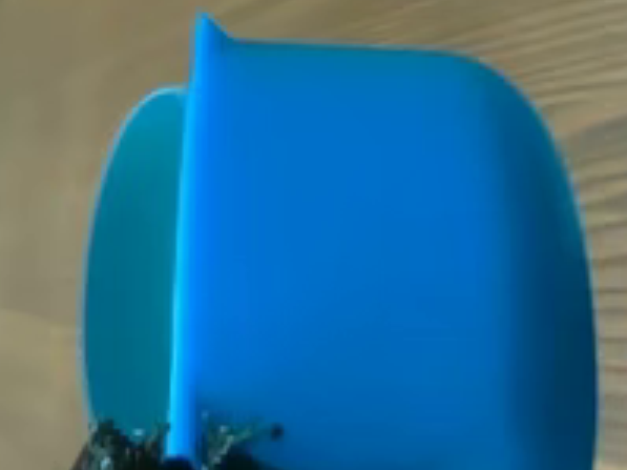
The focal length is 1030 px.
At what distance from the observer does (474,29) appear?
0.414 meters

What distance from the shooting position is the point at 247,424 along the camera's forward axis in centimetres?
9.8

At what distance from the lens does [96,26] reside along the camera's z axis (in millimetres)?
825

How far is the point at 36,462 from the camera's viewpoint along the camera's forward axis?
831 mm

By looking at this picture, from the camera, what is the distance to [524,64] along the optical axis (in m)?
0.390

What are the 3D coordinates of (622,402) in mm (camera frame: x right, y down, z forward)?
(95, 51, 340)

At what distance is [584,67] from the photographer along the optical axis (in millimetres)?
364

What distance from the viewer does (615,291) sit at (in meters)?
0.345

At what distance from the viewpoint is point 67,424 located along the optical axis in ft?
2.565

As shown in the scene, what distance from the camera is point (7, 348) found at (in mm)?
939
